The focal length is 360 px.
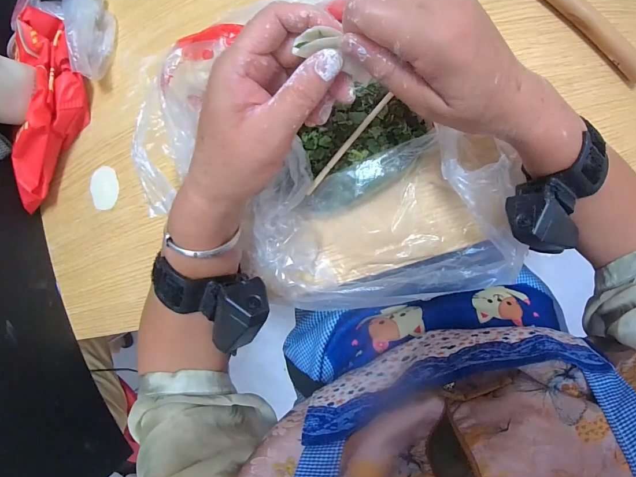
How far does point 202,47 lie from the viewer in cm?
22.4

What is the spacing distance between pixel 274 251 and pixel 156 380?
0.161m

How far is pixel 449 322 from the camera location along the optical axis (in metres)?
0.354

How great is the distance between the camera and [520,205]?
0.201 metres

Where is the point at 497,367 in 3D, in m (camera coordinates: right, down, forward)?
(0.115, 0.088, 0.203)

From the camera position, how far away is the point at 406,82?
0.164m

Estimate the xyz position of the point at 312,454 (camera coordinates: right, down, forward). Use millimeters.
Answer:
(-8, 144, 207)

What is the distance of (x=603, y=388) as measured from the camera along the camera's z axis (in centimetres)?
15.6

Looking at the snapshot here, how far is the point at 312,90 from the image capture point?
0.171m

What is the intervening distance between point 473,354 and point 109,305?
381 mm

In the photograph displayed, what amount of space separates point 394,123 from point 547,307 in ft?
1.013

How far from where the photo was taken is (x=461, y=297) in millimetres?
376

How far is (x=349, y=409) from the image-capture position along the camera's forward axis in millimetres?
242

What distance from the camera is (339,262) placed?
11.91 inches

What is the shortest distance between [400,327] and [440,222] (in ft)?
0.474

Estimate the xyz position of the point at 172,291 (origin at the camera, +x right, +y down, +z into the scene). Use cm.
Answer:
(-10.7, 4.0, 24.4)
